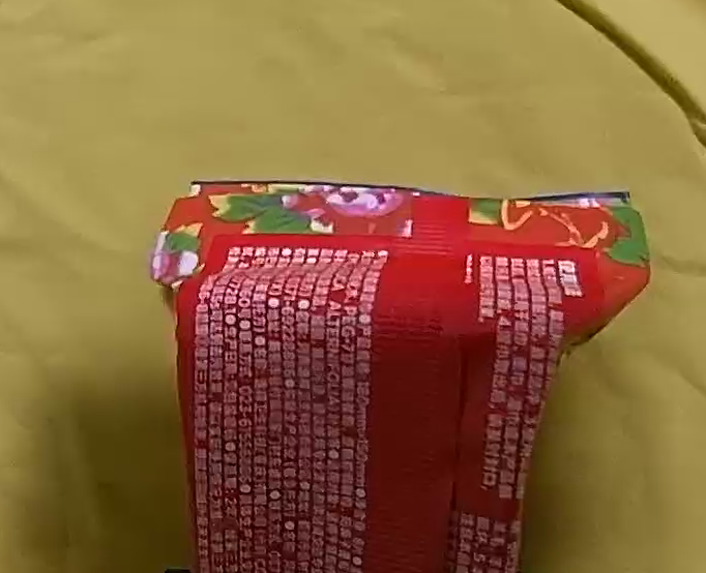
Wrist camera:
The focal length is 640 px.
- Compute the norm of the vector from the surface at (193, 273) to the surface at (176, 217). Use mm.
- About 11 mm
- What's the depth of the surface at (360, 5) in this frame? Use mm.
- About 111 mm
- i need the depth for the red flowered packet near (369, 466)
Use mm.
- About 79 mm
